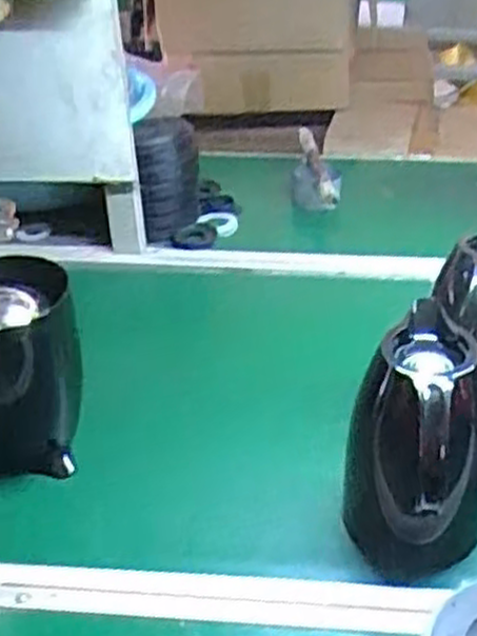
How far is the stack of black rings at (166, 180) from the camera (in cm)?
109.9
